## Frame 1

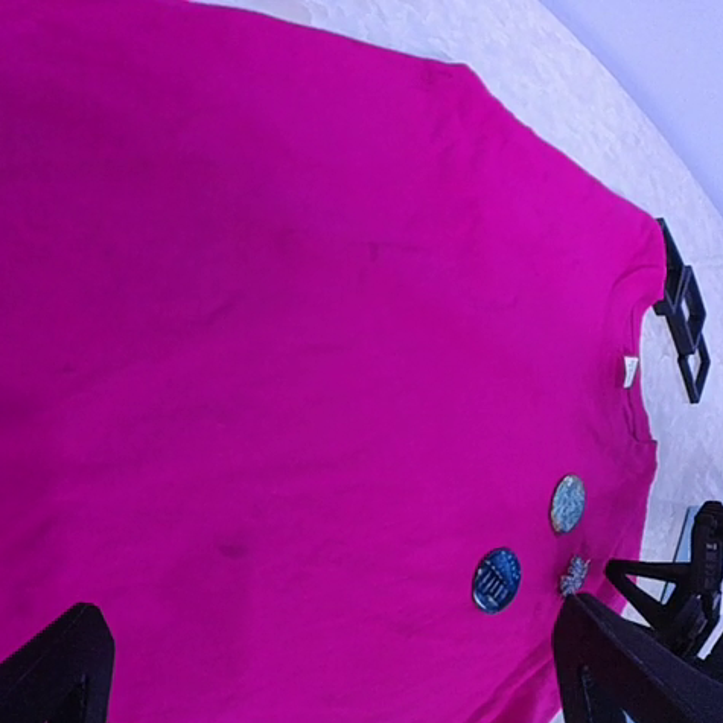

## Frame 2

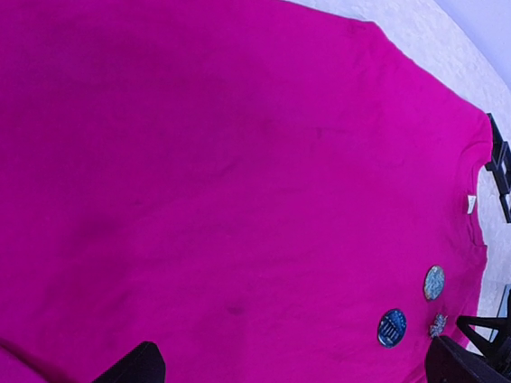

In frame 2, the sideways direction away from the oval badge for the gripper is left.
